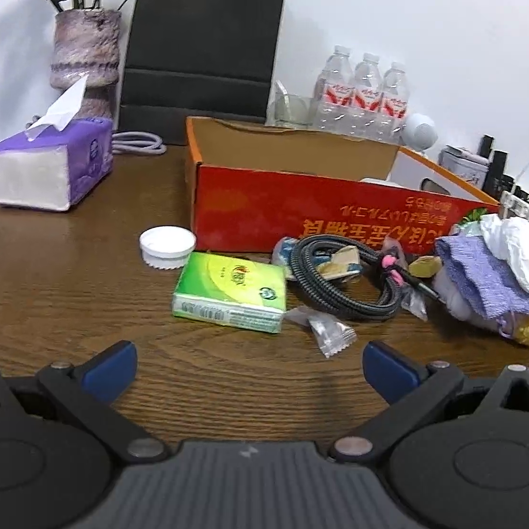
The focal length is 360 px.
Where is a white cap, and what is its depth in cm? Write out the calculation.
Location: (167, 247)
Opposite edges: (139, 247), (194, 247)
Size in pixels = 194 - 139 = 55 px
Physical size ≈ 4.1 cm
Depth = focal length · physical size / size in pixels = 360 · 4.1 / 55 = 26.8 cm
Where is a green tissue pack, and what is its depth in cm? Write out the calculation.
Location: (229, 292)
Opposite edges: (177, 283), (285, 301)
Size in pixels = √((285 - 177)² + (301 - 283)²) = 109 px
Physical size ≈ 6.6 cm
Depth = focal length · physical size / size in pixels = 360 · 6.6 / 109 = 21.8 cm
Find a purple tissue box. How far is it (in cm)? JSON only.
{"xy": [52, 165], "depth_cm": 28.4}
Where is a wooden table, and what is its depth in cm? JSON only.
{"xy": [14, 298], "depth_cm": 20.0}
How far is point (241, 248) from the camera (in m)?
0.29
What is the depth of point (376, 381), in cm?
12.6
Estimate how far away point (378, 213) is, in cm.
29.3
